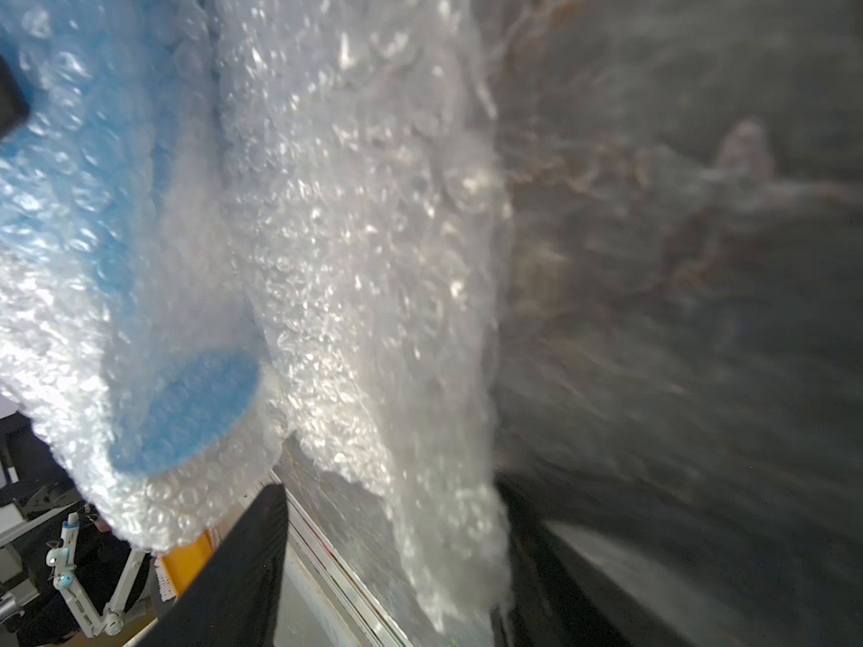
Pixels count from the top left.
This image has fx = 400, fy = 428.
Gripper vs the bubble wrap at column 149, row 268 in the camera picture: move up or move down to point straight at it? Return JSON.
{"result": "up"}
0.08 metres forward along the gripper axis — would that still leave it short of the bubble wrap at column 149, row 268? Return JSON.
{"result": false}
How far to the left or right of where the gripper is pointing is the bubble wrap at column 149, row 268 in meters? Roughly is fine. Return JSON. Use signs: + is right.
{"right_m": -0.07}
